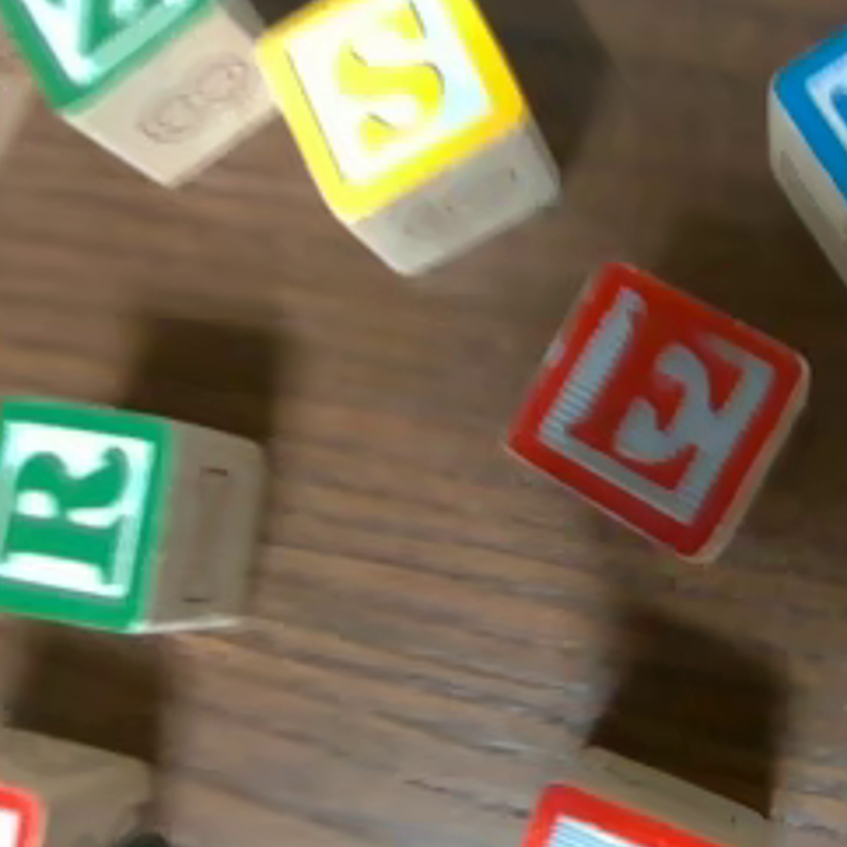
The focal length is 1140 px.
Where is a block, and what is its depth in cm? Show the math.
Location: (418, 138)
Endpoints: (310, 163), (504, 66)
Apparent span = √((504 − 310)² + (163 − 66)²) = 217 px
Actual span ≈ 3.0 cm
Distance = focal length × actual span ÷ apparent span = 1140 × 3.0 ÷ 217 = 15.8 cm
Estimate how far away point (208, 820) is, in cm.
18.3
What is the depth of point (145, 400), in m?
0.191
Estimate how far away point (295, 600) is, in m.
0.184
